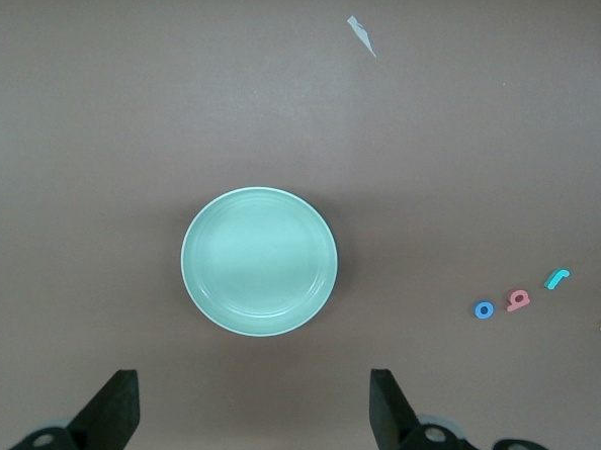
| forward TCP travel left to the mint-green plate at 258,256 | 353 millimetres |
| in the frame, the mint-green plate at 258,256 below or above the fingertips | above |
